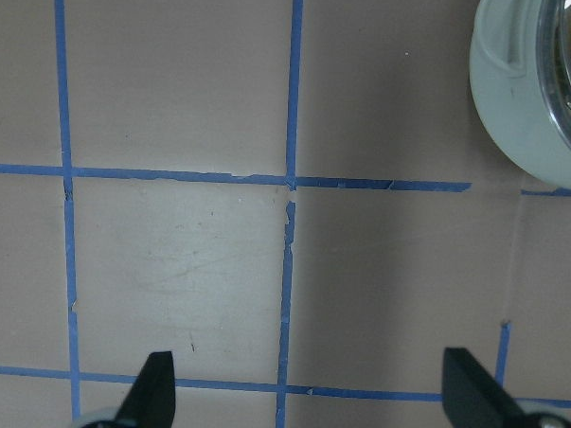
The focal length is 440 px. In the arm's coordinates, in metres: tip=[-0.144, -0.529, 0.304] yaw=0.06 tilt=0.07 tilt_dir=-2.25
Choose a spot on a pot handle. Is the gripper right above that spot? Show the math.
Pot handle: at (500, 23)
Where the gripper would land: (296, 210)
Error right in the picture ~ 0.157 m
Error up in the picture ~ 0.165 m
Picture right, in the arm's axes = (cos(yaw), sin(yaw)) = (cos(0.06), sin(0.06)) = (0.998, 0.060)
Picture up, in the arm's axes = (-sin(yaw), cos(yaw)) = (-0.060, 0.998)
Move = error right * picture right + error up * picture up = 0.157 * (0.998, 0.060) + 0.165 * (-0.060, 0.998) = (0.147, 0.174) m
Target = tip + move = (-0.144, -0.529) + (0.147, 0.174) = (0.003, -0.355) m
Length of the move = sqrt(0.147**2 + 0.174**2) = 0.228 m
Lined up (within 0.02 m)? 0.228 >= 0.02, so no
